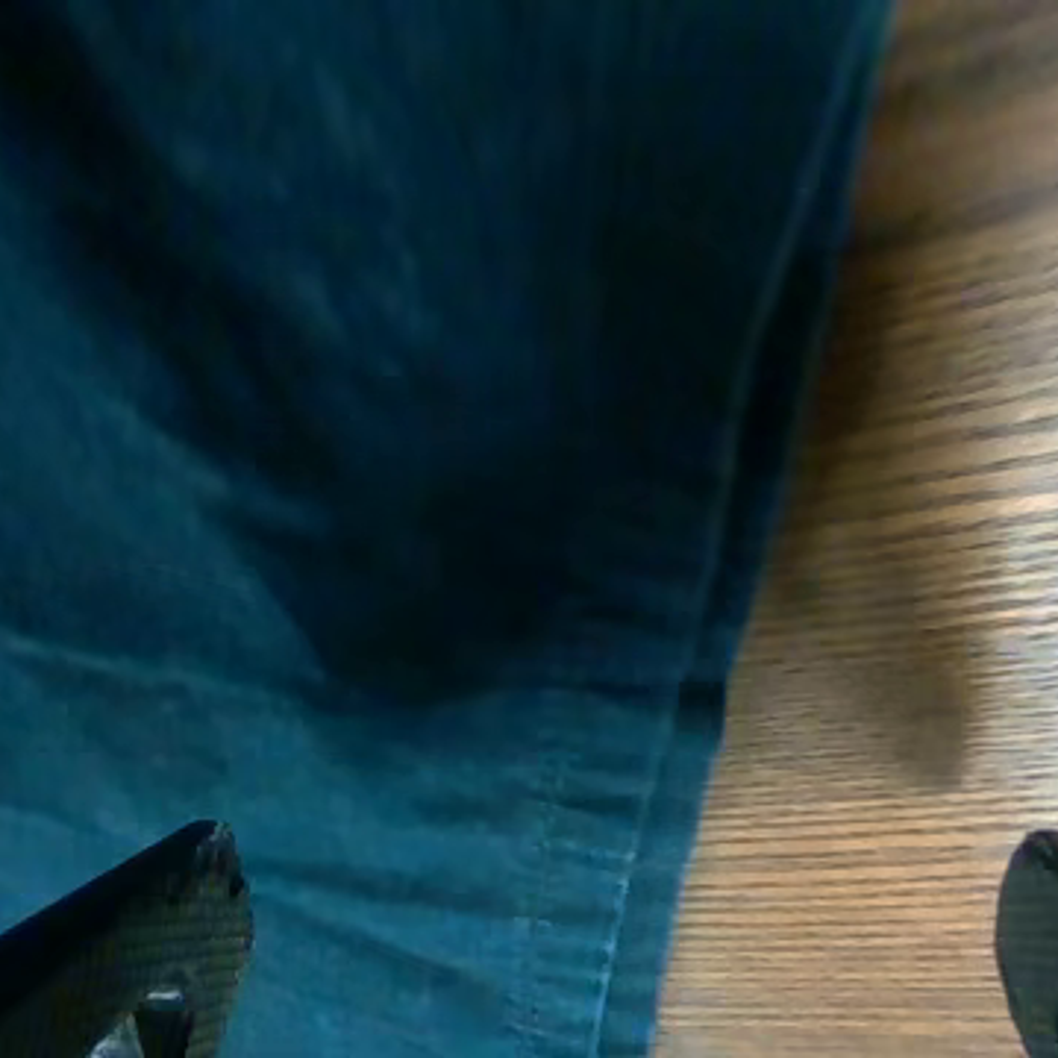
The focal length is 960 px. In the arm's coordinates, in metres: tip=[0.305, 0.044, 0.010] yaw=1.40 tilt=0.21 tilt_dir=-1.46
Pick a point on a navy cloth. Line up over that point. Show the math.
Navy cloth: pixel (257, 321)
Going straight down, the gripper lands at: (658, 737)
Gap right in the image ~ -0.043 m
Gap up in the image ~ 0.047 m
Image right, in the arm's axes = (cos(yaw), sin(yaw)) = (cos(1.40), sin(1.40)) = (0.170, 0.985)
Image up, in the arm's axes = (-sin(yaw), cos(yaw)) = (-0.985, 0.170)
Move = gap right * image right + gap up * image up = -0.043 * (0.170, 0.985) + 0.047 * (-0.985, 0.170) = (-0.054, -0.034) m
New position = tip + move = (0.305, 0.044) + (-0.054, -0.034) = (0.251, 0.010) m
Length of the move = sqrt((-0.054)**2 + (-0.034)**2) = 0.064 m
Lined up to begin with (within 0.02 m)? 0.064 >= 0.02, so no
